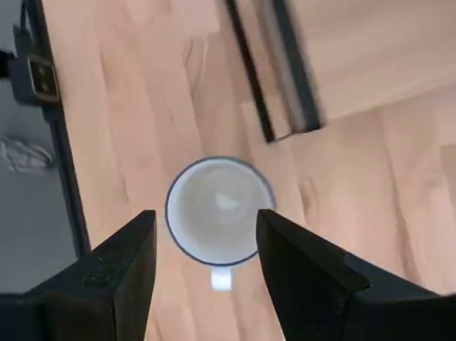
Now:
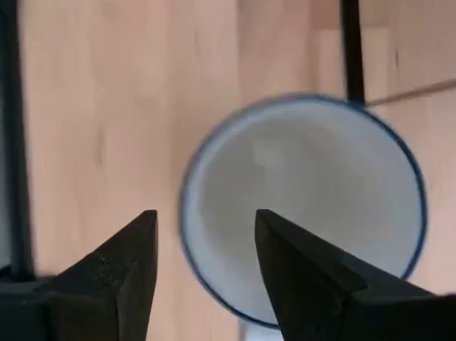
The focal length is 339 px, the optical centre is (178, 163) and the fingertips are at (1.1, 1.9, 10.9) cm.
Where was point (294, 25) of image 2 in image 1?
[225, 101]
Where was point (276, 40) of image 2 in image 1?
[217, 111]
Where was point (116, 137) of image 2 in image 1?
[132, 183]
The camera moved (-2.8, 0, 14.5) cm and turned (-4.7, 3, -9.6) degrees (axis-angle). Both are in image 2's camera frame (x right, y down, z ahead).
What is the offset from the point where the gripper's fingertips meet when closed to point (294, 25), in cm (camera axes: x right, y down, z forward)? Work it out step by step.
Same point in image 1: (225, 101)
Lens distortion: small
Corrected for the turn = (225, 101) rotated by (4.7, -3, 9.6) degrees = (220, 80)
Parallax in x = 220 − 294 = -74 px
Pixels from centre = 220 − 178 = 42 px
Depth = (focal length × move right − pixels from centre × move ahead) ÷ parallax = (339 × (-2.8) − 42 × 14.5) ÷ (-74) = (-949.2 − 609) ÷ (-74) = -1558.2 ÷ (-74) = 21.1 cm
Right of the camera = (x − centre x) × depth ÷ focal length = (294 − 178) × 21.1 ÷ 339 = 7.2 cm
Down from the camera = (y − centre y) × depth ÷ focal length = (25 − 163) × 21.1 ÷ 339 = -8.6 cm
From the fingertips = (right, down, depth) − fingertips = (7.2, -8.6, 21.1) − (1.1, 1.9, 10.9) = (6.1, -10.5, 10.2) cm
Between the fingers? no
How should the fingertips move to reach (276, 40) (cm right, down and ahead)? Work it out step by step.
Same point in image 1: (217, 111)
Lens distortion: small
Corrected for the turn = (217, 111) rotated by (4.7, -3, 9.6) degrees = (210, 88)
Parallax in x = 210 − 276 = -66 px
Pixels from centre = 210 − 178 = 32 px
Depth = (focal length × move right − pixels from centre × move ahead) ÷ parallax = (339 × (-2.8) − 32 × 14.5) ÷ (-66) = (-949.2 − 464) ÷ (-66) = -1413.2 ÷ (-66) = 21.4 cm
Right of the camera ≈ 6.3 cm
Down from the camera ≈ -7.9 cm
From the fingertips = (right, down, depth) − fingertips = (6.3, -7.9, 21.4) − (1.1, 1.9, 10.9) = (5.2, -9.8, 10.5) cm
Between the fingers? no
